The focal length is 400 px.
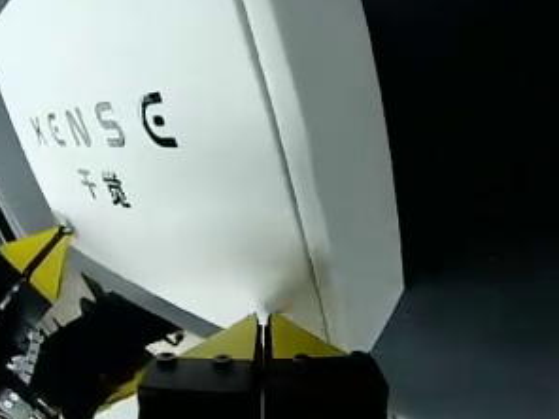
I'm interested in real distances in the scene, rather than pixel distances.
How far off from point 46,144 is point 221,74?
0.403ft

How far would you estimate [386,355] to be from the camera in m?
0.15

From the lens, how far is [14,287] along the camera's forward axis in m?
0.19

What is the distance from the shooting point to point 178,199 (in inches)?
4.23

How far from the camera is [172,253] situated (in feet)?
0.42

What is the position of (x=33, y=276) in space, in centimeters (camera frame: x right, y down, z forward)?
(-13.5, 4.0, 18.8)

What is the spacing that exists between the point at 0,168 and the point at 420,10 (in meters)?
0.56

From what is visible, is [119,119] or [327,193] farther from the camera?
[119,119]

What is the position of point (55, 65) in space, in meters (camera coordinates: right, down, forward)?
(-0.075, -0.048, 0.112)

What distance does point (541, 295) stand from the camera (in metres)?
0.10

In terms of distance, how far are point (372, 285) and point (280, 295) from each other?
0.03 meters

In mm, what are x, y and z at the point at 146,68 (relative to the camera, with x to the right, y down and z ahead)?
(-31, -32, 85)

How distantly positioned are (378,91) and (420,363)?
108 millimetres

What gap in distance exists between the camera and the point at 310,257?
9.1 cm

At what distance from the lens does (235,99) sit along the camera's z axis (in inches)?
2.96

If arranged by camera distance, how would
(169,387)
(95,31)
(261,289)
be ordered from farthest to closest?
(261,289), (95,31), (169,387)

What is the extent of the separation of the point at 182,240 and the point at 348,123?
63 mm

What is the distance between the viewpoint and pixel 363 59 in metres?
0.09

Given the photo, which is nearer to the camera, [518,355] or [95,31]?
[95,31]

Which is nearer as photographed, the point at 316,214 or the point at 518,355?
the point at 316,214

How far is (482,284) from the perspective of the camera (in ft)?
0.36

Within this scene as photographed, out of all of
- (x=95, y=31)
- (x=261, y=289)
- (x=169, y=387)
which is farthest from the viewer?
(x=261, y=289)

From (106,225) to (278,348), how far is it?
98 millimetres
